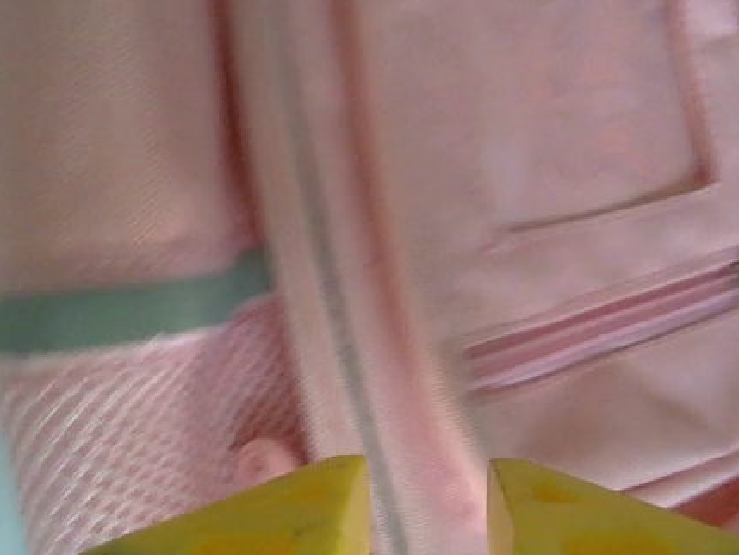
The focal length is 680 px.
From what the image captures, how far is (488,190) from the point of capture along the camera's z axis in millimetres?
138

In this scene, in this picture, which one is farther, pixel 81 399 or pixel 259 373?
pixel 259 373

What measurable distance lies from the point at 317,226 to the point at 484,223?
0.035 metres

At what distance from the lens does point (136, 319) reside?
11.7cm

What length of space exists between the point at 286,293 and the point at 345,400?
0.023m

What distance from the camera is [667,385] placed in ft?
0.490

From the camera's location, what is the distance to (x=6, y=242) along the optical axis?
0.365 feet

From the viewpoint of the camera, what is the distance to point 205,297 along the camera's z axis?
4.99 inches

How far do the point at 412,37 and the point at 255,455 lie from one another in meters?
0.088

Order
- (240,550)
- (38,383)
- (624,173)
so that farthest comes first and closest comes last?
(624,173) > (38,383) > (240,550)

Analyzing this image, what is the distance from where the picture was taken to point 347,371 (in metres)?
0.127

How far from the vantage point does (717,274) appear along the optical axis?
0.530 feet

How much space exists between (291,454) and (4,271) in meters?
0.063

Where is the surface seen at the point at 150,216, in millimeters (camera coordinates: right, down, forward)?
(-37, -11, 118)

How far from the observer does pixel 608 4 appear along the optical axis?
157 mm

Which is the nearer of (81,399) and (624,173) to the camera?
(81,399)

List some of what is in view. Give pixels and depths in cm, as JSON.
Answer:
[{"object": "student bag", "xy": [557, 83], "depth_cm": 14.8}]

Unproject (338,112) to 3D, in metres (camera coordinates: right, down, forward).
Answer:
(-0.006, -0.031, 0.127)
